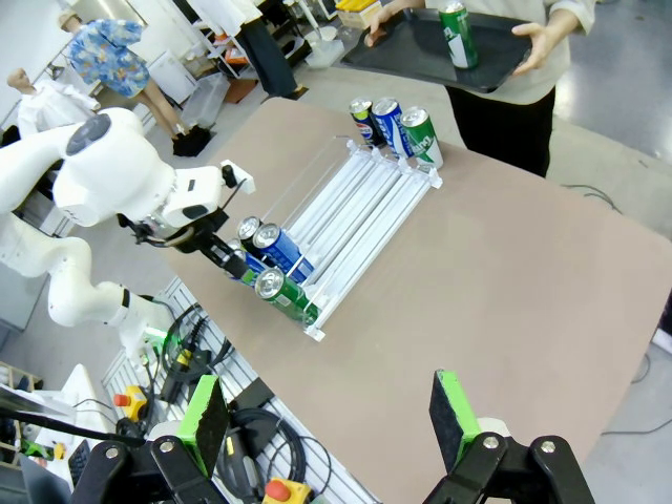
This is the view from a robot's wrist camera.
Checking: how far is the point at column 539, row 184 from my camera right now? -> 61.2 cm
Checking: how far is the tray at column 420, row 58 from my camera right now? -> 68.5 cm
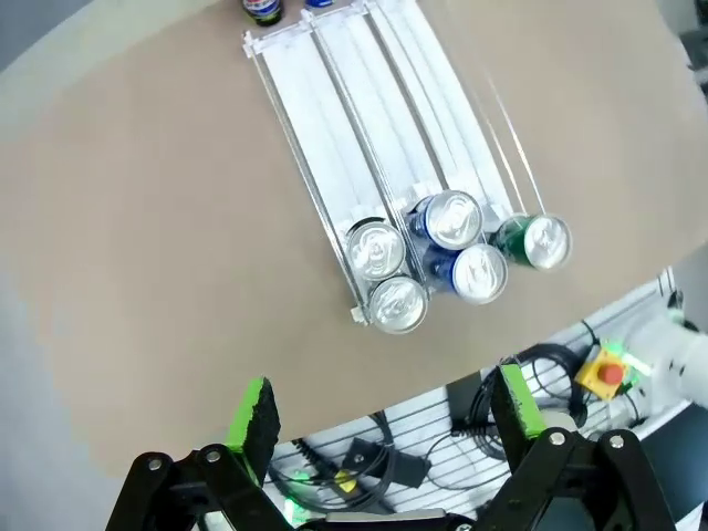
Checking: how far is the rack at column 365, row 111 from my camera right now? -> 45.7 cm
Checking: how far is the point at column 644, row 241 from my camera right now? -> 48.6 cm
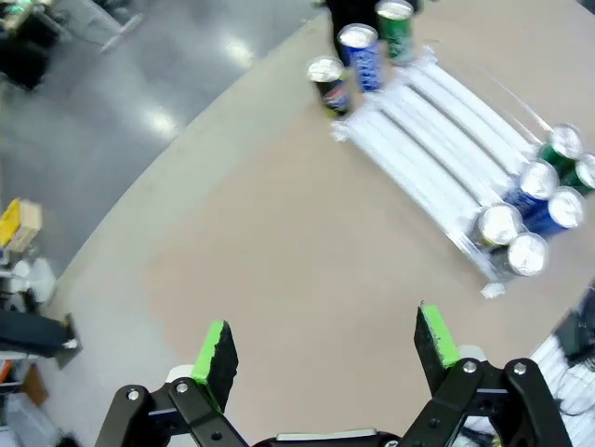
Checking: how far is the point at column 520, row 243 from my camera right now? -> 34.3 cm
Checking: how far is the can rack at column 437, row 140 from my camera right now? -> 51.4 cm
